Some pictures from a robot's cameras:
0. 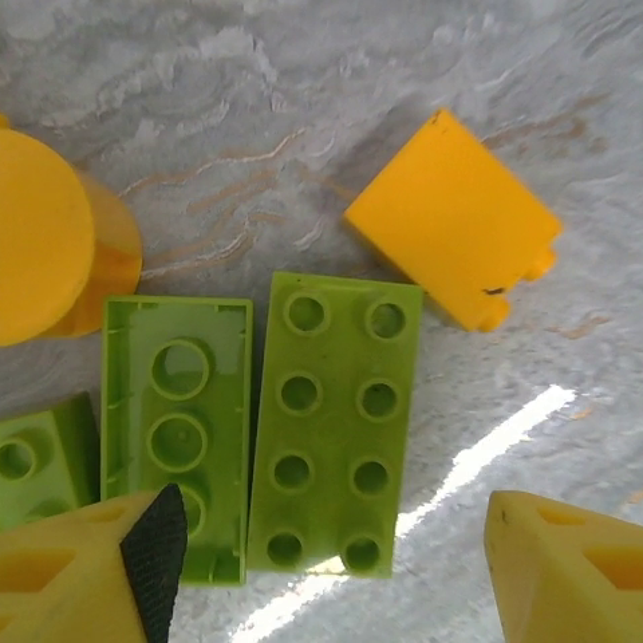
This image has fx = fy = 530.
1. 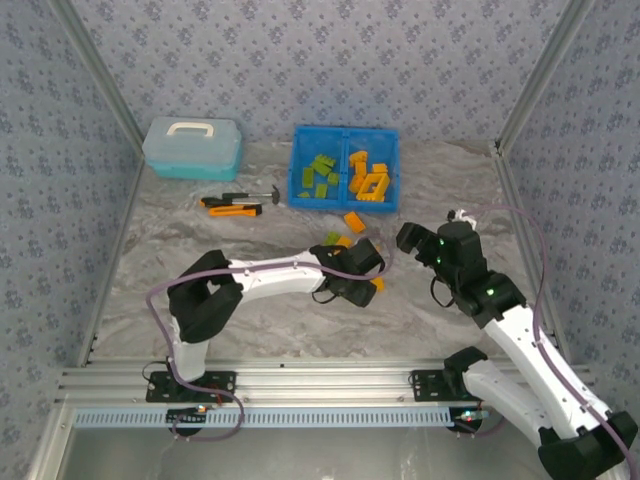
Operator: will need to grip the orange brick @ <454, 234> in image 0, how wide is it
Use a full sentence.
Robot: To grasp the orange brick @ <454, 234> in image 0, the gripper must open about 3.8 cm.
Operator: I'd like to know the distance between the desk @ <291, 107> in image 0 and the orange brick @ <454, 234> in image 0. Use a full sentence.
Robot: Taking depth into account, the desk @ <291, 107> in image 0 and the orange brick @ <454, 234> in image 0 are 4.9 cm apart.
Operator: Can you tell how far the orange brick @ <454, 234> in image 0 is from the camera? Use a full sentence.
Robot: The camera is separated from the orange brick @ <454, 234> in image 0 by 11.3 cm.
